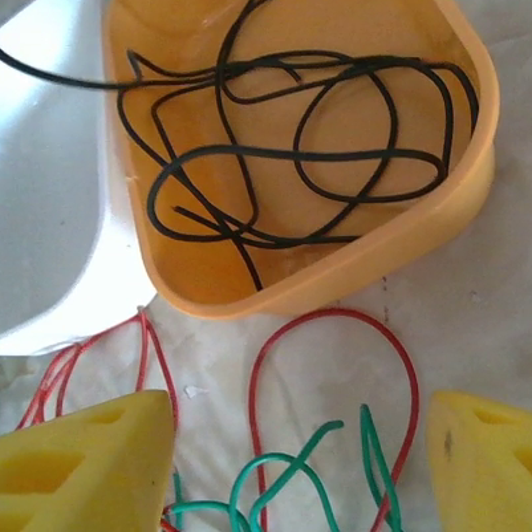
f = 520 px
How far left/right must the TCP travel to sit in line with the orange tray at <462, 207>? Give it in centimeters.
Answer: 6.1cm right
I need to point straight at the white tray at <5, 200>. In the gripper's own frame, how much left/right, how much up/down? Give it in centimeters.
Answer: 21.9cm left / 8.6cm down
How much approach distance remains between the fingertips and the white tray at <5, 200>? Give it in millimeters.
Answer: About 292mm
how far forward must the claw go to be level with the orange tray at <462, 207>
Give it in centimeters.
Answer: About 10.7cm
